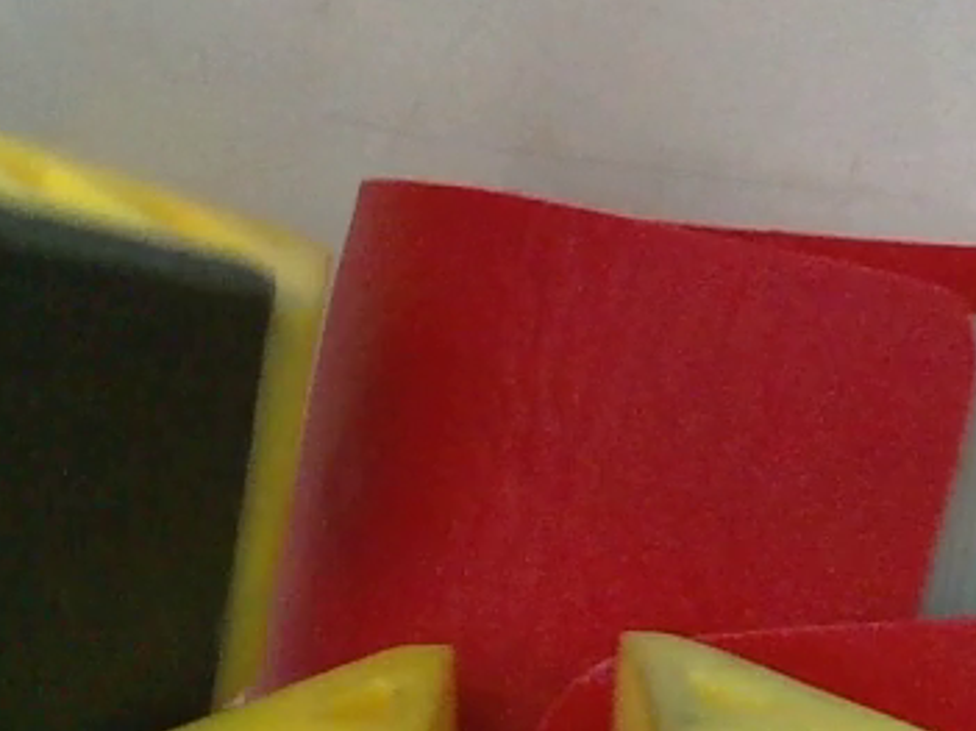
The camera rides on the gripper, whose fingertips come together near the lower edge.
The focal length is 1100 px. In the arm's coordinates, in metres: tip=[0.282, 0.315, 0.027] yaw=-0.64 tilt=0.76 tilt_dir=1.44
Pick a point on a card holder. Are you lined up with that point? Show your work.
Card holder: pixel (618, 448)
Spot straight below the gripper: (564, 691)
Offset right in the picture: about 0.004 m
Offset up in the picture: about 0.022 m
Picture right, in the arm's axes = (cos(yaw), sin(yaw)) = (cos(-0.64), sin(-0.64)) = (0.802, -0.597)
Picture up, in the arm's axes = (-sin(yaw), cos(yaw)) = (0.597, 0.802)
Move = offset right * picture right + offset up * picture up = 0.004 * (0.802, -0.597) + 0.022 * (0.597, 0.802) = (0.016, 0.015) m
Goal = tip + move = (0.282, 0.315) + (0.016, 0.015) = (0.298, 0.330) m
Distance to move = sqrt(0.016^2 + 0.015^2) = 0.022 m
Lined up (within 0.02 m)? 0.022 >= 0.02, so no
